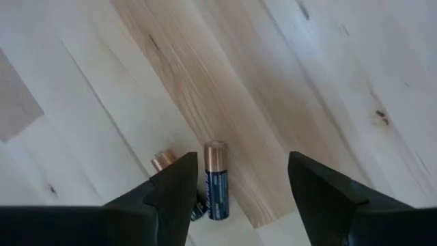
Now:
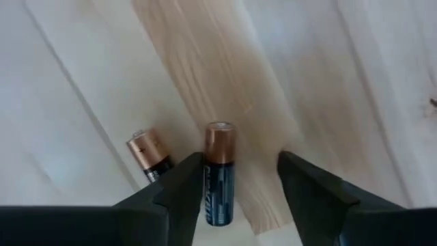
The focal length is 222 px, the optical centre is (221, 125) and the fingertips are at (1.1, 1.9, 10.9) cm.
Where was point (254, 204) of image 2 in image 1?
[250, 202]
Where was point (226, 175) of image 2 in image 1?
[220, 181]
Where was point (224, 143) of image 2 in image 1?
[218, 156]
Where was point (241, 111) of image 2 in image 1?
[232, 131]
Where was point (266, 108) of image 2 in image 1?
[250, 128]
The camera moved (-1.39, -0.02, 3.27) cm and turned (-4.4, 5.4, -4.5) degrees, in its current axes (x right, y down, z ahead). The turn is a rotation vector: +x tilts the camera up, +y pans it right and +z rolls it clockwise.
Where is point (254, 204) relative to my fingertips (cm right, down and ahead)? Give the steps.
In image 1: (250, 202)
Lens distortion: small
Without the rotation = (250, 202) rotated by (4.4, -5.4, 4.5) degrees = (223, 184)
Disparity in x = 223 - 254 = -31 px
Pixels from centre = 223 - 221 = 2 px
Depth = (focal length * move right - pixels from centre * move ahead) / disparity = (222 * (-1.39) - 2 * 3.27) / (-31) = (-308.58 - 6.54) / (-31) = -315.12 / (-31) = 10.2 cm
Right of the camera = (x - centre x) * depth / focal length = (254 - 221) * 10.2 / 222 = 1.5 cm
Down from the camera = (y - centre y) * depth / focal length = (204 - 125) * 10.2 / 222 = 3.6 cm
Offset = (right, down, depth) - fingertips = (1.5, 3.6, 10.2) - (1.1, 1.9, 10.9) = (0.4, 1.7, -0.7) cm
Is that point where the fingertips would close? maybe
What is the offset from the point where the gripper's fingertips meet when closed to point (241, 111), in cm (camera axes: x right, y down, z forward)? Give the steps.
In image 1: (232, 131)
Lens distortion: small
Without the rotation = (232, 131) rotated by (4.4, -5.4, 4.5) degrees = (211, 114)
Disparity in x = 211 - 241 = -30 px
Pixels from centre = 211 - 221 = -10 px
Depth = (focal length * move right - pixels from centre * move ahead) / disparity = (222 * (-1.39) - (-10) * 3.27) / (-30) = (-308.58 - (-32.7)) / (-30) = -275.88 / (-30) = 9.2 cm
Right of the camera = (x - centre x) * depth / focal length = (241 - 221) * 9.2 / 222 = 0.8 cm
Down from the camera = (y - centre y) * depth / focal length = (111 - 125) * 9.2 / 222 = -0.6 cm
Offset = (right, down, depth) - fingertips = (0.8, -0.6, 9.2) - (1.1, 1.9, 10.9) = (-0.3, -2.5, -1.7) cm
Is that point where the fingertips would close? no
